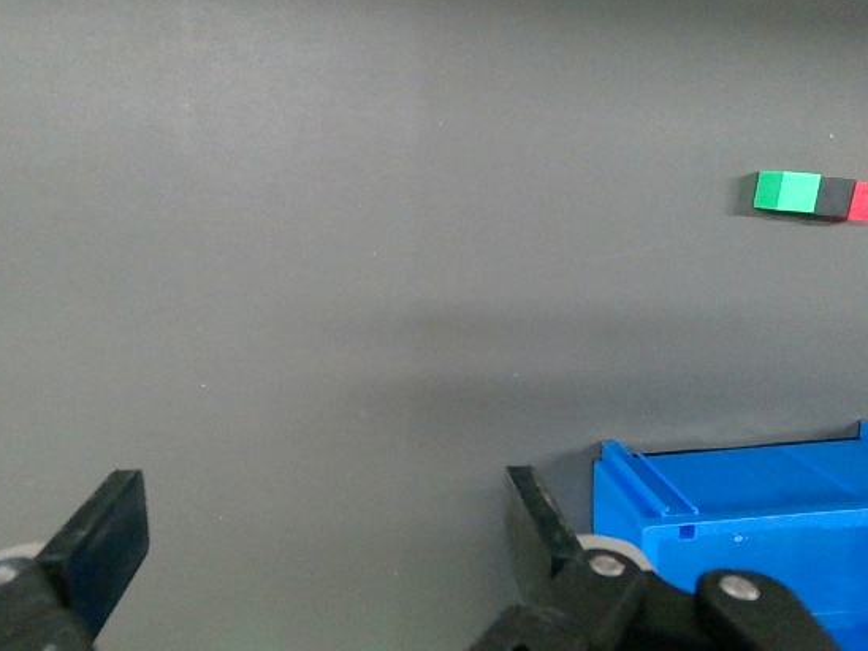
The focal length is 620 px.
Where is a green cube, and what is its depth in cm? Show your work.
Pixel: (781, 190)
Endpoints: (785, 212), (789, 171)
Apparent size = sqrt((789 - 785)^2 + (212 - 171)^2) = 41 px
Actual size: about 3.7 cm
Depth = focal length * actual size / apparent size = 620 * 3.7 / 41 = 56.0 cm
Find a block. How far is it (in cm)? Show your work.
Pixel: (833, 198)
Endpoints: (831, 217), (839, 178)
Apparent size = sqrt((839 - 831)^2 + (217 - 178)^2) = 40 px
Actual size: about 3.6 cm
Depth = focal length * actual size / apparent size = 620 * 3.6 / 40 = 55.8 cm
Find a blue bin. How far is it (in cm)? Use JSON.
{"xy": [778, 512], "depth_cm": 49.1}
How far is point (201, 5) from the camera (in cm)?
54.1
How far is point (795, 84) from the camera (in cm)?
56.8
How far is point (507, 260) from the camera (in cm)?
59.0
